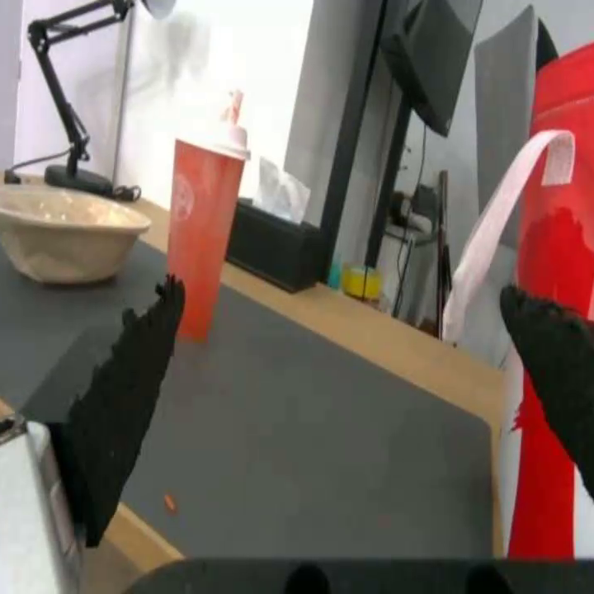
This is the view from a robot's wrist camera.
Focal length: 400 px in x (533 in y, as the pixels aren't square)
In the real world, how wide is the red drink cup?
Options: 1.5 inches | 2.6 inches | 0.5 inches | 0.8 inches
2.6 inches
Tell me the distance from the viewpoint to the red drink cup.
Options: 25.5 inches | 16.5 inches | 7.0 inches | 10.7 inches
16.5 inches
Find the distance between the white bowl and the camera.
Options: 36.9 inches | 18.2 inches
18.2 inches
